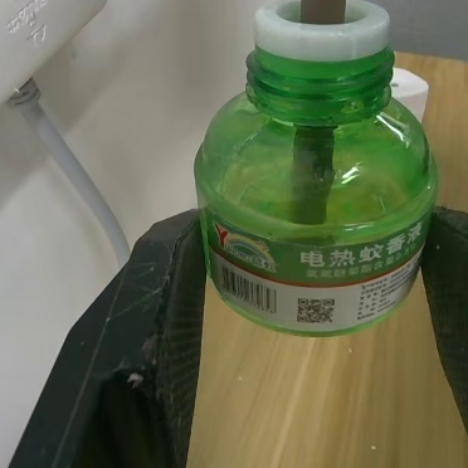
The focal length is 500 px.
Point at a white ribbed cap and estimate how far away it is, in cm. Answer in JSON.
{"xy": [279, 35], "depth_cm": 7.3}
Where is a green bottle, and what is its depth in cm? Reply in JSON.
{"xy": [316, 180], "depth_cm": 7.9}
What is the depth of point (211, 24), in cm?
31.8
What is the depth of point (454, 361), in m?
0.080
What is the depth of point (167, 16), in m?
0.267
